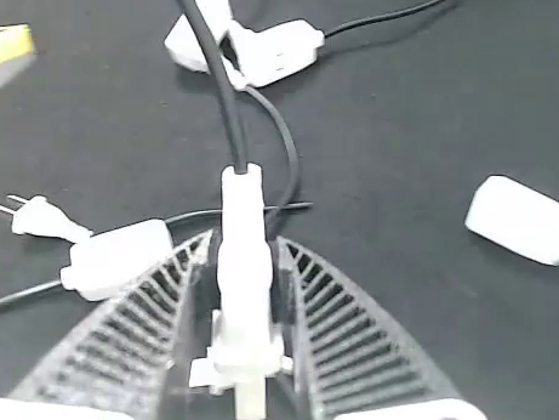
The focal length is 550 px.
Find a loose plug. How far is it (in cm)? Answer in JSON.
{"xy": [30, 216], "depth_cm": 30.1}
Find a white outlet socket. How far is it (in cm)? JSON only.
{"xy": [526, 221], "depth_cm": 28.7}
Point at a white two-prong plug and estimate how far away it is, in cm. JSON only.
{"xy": [238, 281], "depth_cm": 11.8}
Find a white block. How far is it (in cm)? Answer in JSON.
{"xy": [115, 256], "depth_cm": 27.8}
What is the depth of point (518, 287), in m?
0.279
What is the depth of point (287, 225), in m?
0.304
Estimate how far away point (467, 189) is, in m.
0.311
